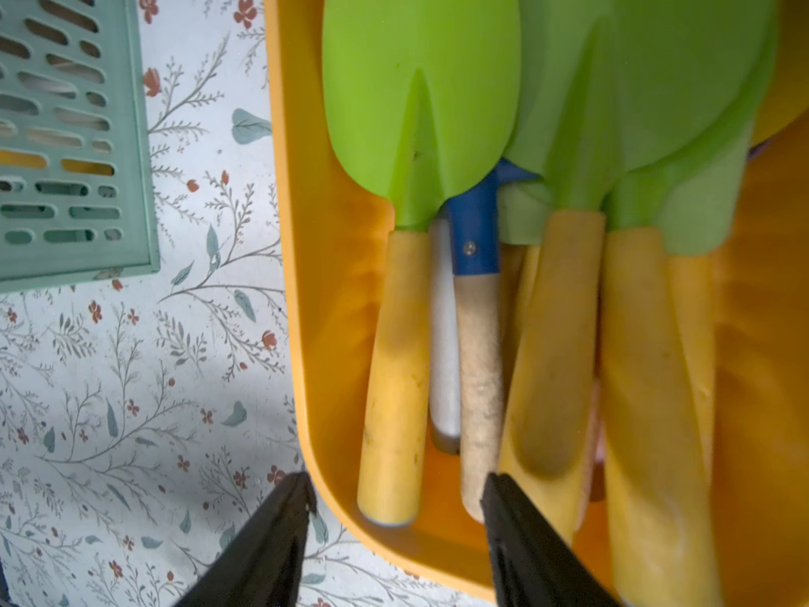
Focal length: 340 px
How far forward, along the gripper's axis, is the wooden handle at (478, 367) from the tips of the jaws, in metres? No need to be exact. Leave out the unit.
0.04

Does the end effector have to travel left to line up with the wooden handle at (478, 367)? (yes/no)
no

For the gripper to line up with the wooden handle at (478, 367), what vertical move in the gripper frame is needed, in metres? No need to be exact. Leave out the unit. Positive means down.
-0.01

